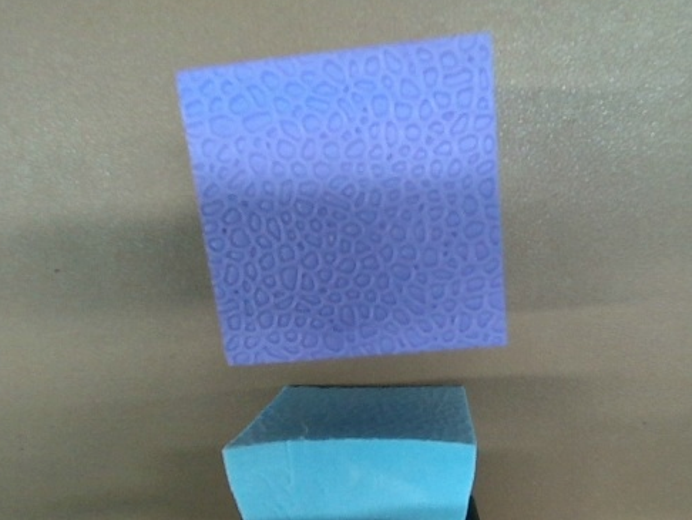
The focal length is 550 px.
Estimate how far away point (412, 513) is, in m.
0.128
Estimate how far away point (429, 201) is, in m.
0.165
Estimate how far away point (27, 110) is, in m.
0.166
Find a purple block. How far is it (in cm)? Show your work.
Pixel: (345, 165)
Edges: (333, 53), (357, 355)
Apparent span = sqrt((357 - 333)**2 + (355 - 53)**2) = 303 px
True span ~ 9.0 cm
Depth = focal length * true span / apparent span = 550 * 9.0 / 303 = 16.3 cm
